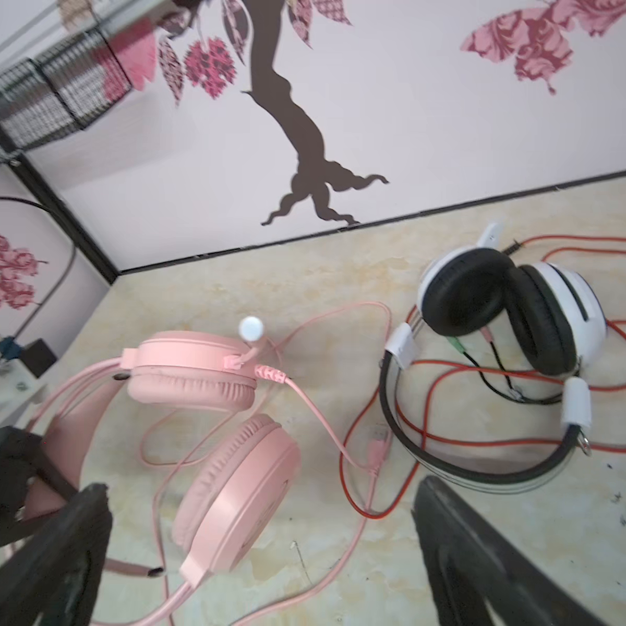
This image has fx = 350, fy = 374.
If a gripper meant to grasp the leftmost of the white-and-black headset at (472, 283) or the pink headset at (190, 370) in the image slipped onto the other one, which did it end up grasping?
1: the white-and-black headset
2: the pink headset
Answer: 1
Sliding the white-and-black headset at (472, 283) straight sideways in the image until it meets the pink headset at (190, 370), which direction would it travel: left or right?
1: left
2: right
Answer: 1
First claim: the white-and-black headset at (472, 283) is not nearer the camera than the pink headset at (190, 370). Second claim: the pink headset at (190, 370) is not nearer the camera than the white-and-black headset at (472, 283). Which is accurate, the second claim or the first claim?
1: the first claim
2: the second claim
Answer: 1
